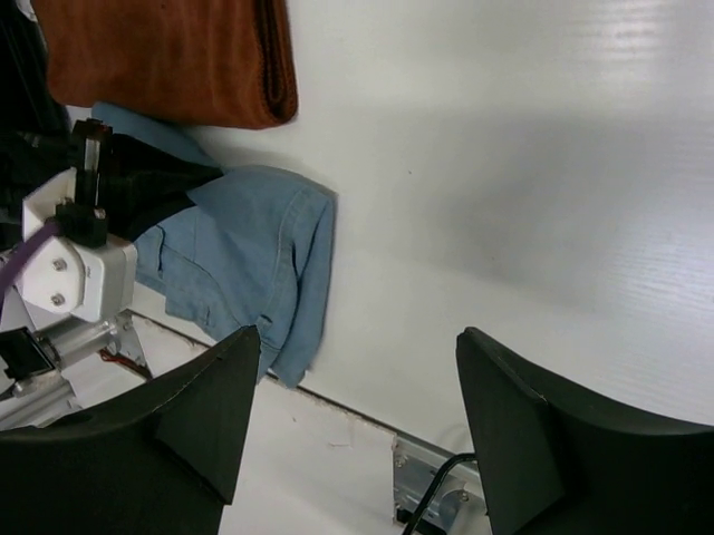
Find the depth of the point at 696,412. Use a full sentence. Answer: As far as I can tell, the point at 696,412 is 24.6 centimetres from the camera.
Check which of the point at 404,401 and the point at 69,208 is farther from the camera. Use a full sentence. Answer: Out of the point at 404,401 and the point at 69,208, the one further from the camera is the point at 404,401.
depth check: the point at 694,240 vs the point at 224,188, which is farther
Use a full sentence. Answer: Measured from the camera, the farther of the point at 694,240 and the point at 224,188 is the point at 224,188.
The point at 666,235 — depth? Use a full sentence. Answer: The camera sees the point at 666,235 at a depth of 21.8 centimetres.
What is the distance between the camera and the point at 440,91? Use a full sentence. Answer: The range from the camera to the point at 440,91 is 24.9 centimetres.
